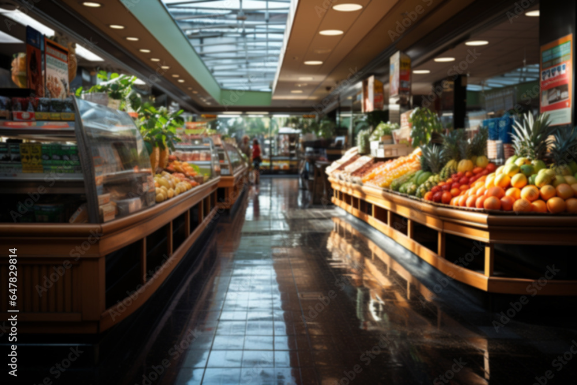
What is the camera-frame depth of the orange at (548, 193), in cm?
370.1
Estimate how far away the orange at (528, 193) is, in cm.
377.3
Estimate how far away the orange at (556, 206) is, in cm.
359.4
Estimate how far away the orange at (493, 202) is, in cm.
372.7
